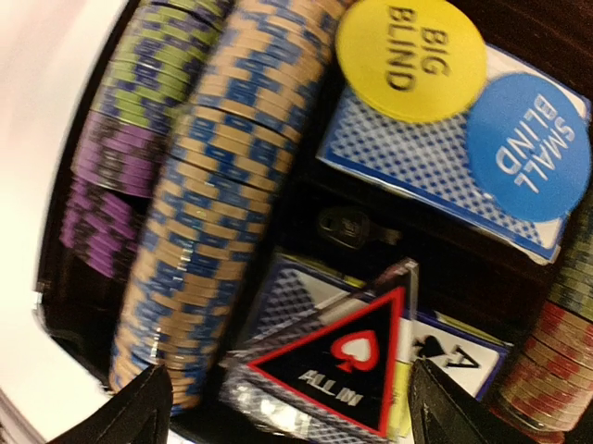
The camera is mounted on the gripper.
Query: Estimate the distance from the camera to the blue card deck at pixel (296, 291). Give it in m. Reply in plain English.
Result: I'd say 0.102 m.
Query: How much lateral travel brings the tool tip in line with the blue card deck at pixel (296, 291)? Give it in m. Reply in plain English.
Result: 0.003 m to the right or so.
